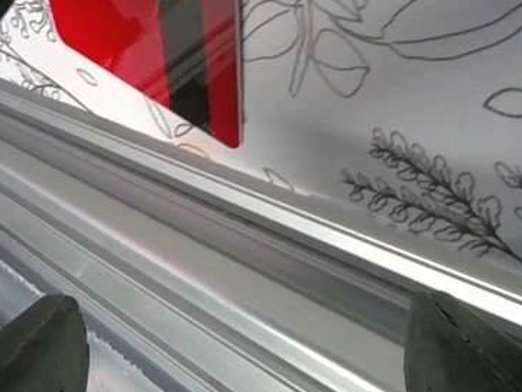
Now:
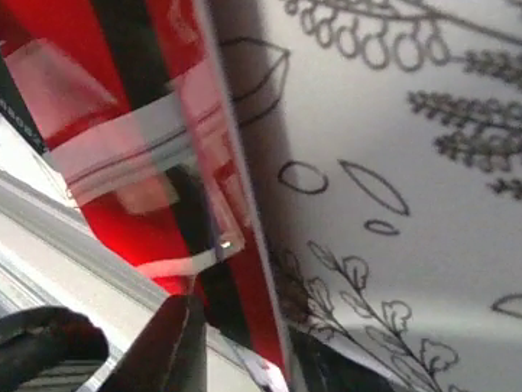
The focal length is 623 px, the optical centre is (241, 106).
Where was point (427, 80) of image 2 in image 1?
out of view
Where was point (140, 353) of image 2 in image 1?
on the gripper
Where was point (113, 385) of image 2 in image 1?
on the gripper
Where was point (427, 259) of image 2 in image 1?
out of view
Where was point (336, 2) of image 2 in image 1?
out of view
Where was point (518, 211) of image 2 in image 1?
out of view
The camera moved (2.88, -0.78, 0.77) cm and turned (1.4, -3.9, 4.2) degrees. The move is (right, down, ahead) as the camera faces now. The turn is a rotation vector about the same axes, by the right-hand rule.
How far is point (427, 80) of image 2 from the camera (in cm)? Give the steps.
Same point in image 1: out of view, so can't triangulate
Depth by eye ≈ 4.2 cm
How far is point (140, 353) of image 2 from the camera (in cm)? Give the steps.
Same point in image 1: it moves with the camera, so can't triangulate
Depth by eye ≈ 7.2 cm
